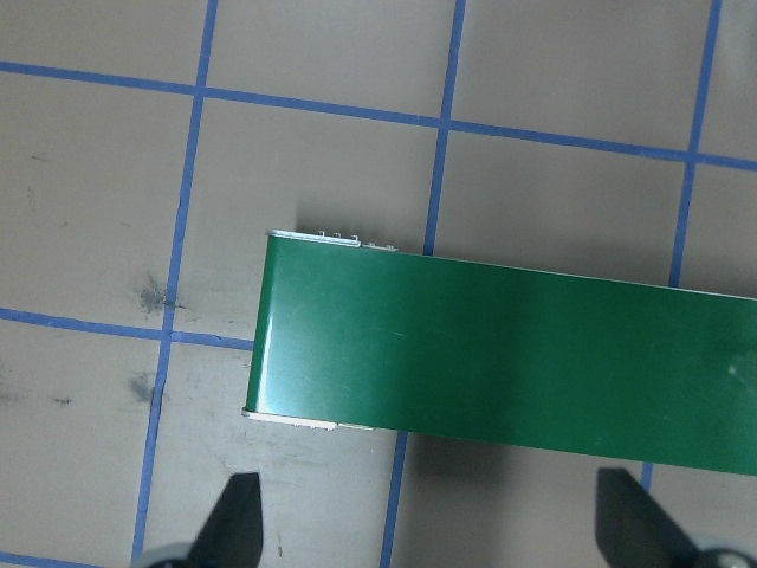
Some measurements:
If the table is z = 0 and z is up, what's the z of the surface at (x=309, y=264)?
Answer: 7.0 cm
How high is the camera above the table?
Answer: 53.4 cm
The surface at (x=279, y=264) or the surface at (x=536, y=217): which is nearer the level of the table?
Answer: the surface at (x=536, y=217)
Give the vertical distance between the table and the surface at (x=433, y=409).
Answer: 7.3 cm
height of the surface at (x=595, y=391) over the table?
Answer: 7.4 cm
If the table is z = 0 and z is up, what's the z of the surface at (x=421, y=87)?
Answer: 0.0 cm
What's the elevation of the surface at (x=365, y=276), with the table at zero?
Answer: 7.0 cm
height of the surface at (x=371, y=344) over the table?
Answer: 7.1 cm
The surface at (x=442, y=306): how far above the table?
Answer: 7.0 cm
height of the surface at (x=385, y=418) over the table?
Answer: 7.3 cm
